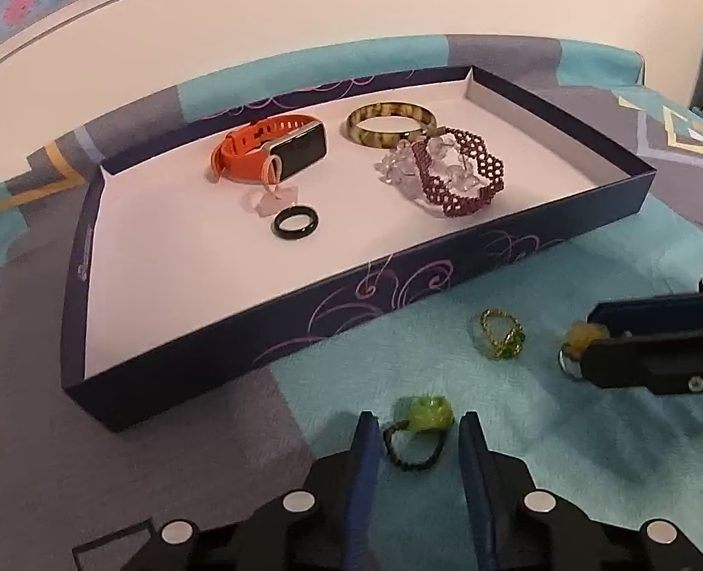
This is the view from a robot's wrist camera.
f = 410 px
Compared with the spot at pixel (339, 37), is the spot at pixel (367, 306) closer to the camera? True or false?
Answer: true
depth from camera for the spot at pixel (668, 495)
Use inches.
Answer: 3.6 in
What distance is the spot at pixel (402, 527) from the camera at, in inches?
Answer: 4.0 in
How far away does the spot at pixel (465, 379) sit from the point where this was shot, in inches?
Answer: 5.3 in
i need the depth for the spot at pixel (73, 396)
Use inches.
Answer: 4.4 in
Work out how far the spot at pixel (165, 344) is from the camera's viewpoint. Use inches.
Answer: 4.7 in
